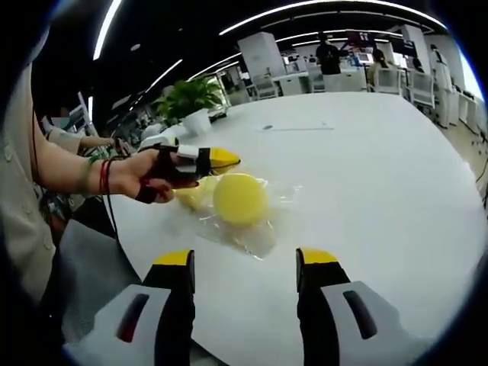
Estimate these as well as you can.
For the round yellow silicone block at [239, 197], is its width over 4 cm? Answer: yes
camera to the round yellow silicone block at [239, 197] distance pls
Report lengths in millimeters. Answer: roughly 229 mm
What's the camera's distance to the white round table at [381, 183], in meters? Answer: roughly 0.212 m
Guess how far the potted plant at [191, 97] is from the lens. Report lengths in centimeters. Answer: roughly 71.7 cm
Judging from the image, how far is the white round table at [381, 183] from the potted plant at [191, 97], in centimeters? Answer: roughly 84.0 cm
